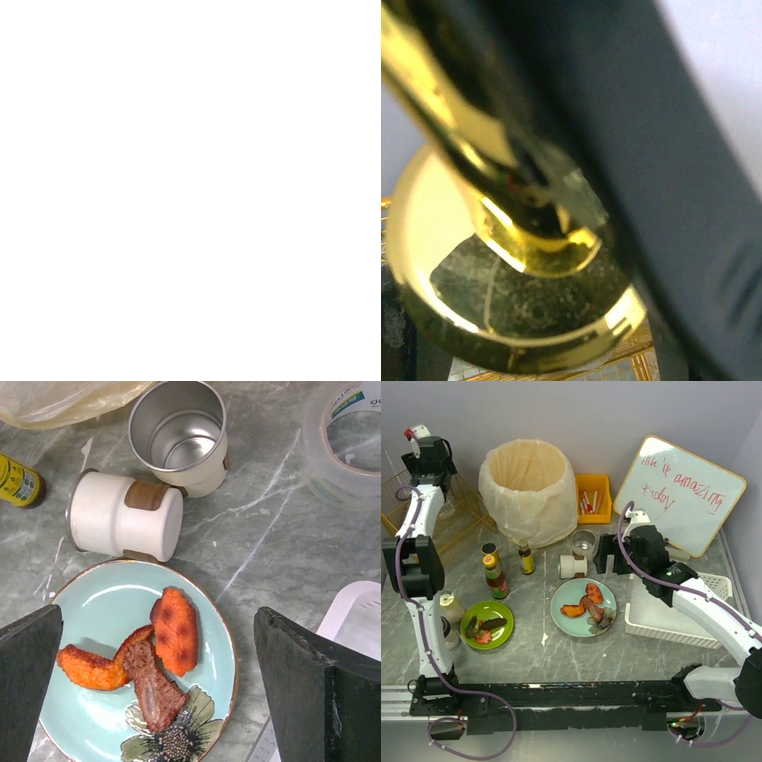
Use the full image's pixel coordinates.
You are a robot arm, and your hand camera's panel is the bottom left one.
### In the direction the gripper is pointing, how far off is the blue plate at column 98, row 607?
10.7 centimetres

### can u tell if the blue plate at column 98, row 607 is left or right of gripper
left

